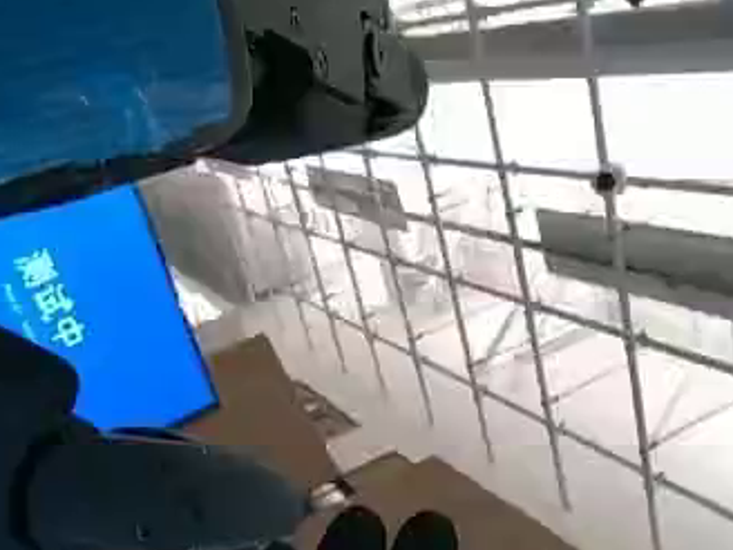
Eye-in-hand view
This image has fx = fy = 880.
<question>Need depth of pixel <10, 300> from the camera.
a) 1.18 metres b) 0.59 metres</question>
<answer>a)</answer>
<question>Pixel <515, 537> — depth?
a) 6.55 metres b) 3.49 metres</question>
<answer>b)</answer>
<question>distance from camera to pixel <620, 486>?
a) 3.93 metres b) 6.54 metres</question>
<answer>a)</answer>
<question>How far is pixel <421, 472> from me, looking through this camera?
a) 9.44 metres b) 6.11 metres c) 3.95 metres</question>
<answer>c)</answer>
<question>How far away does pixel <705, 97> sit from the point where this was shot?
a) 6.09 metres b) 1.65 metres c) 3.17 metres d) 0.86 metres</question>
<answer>c)</answer>
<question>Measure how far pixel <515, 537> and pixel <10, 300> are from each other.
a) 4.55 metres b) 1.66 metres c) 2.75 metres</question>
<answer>c)</answer>
